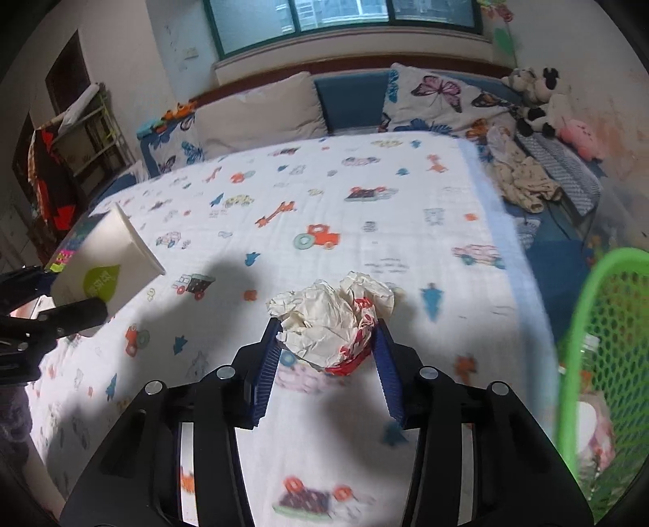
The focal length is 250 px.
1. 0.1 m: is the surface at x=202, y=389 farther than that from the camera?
No
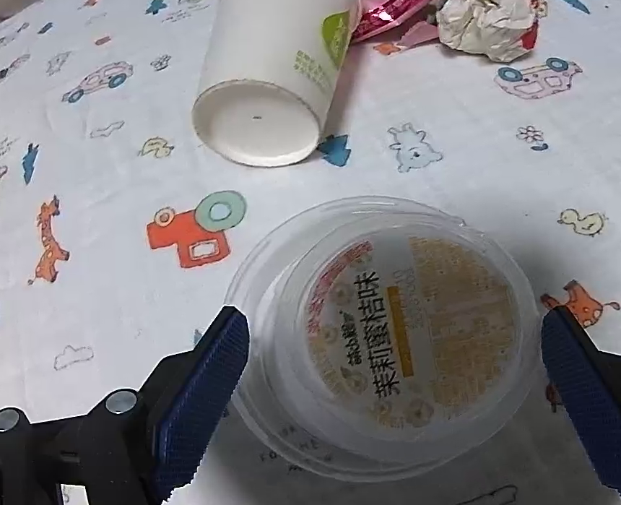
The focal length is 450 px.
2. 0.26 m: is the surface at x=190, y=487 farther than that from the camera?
No
